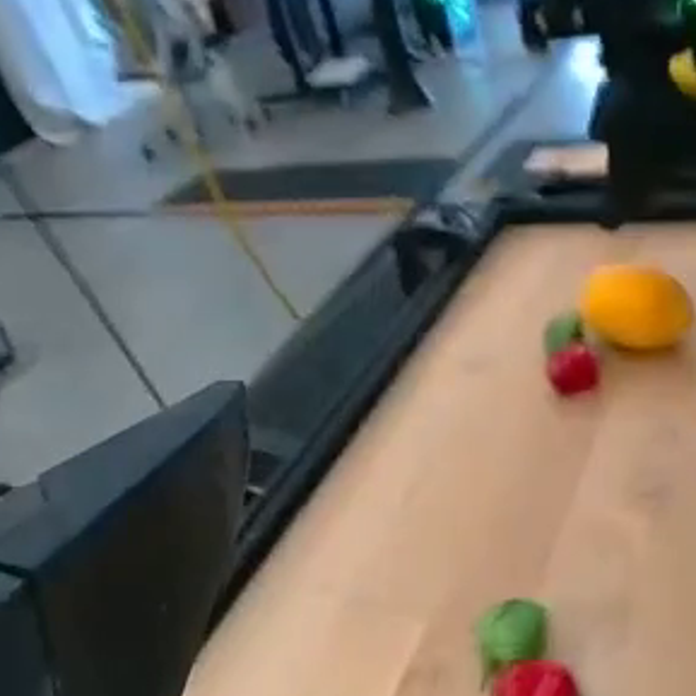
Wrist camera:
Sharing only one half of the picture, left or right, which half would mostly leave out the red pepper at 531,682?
Left.
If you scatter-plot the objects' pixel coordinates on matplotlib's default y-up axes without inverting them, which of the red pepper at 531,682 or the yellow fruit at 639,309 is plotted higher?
The red pepper.
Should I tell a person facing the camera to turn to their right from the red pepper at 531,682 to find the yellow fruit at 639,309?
No.
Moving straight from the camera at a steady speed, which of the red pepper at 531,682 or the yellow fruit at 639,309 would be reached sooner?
The red pepper.
